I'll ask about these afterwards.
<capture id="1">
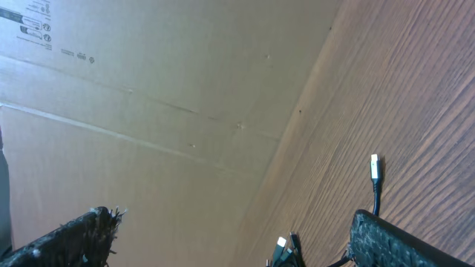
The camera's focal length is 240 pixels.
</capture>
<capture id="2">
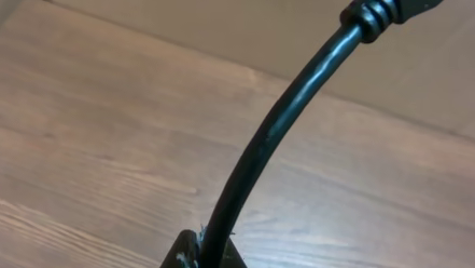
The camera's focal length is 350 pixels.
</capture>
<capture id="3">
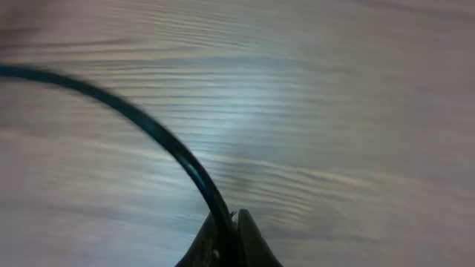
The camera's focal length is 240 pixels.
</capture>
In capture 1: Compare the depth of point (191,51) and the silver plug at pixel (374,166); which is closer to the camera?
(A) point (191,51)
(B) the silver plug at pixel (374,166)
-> B
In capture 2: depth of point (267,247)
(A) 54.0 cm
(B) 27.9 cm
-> A
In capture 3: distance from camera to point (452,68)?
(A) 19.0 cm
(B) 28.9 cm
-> B
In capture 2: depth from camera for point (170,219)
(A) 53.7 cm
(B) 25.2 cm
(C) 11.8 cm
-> A
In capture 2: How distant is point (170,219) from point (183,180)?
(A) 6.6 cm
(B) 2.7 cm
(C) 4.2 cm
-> A
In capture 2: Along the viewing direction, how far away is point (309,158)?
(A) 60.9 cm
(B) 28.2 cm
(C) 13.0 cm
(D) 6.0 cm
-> A
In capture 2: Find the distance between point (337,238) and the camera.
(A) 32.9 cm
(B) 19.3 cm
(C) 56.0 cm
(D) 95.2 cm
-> C
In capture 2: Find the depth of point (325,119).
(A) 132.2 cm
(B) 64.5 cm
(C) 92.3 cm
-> B
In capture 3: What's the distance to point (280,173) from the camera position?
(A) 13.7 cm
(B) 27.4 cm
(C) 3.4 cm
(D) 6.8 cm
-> B
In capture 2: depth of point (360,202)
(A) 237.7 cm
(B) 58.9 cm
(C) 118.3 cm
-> B
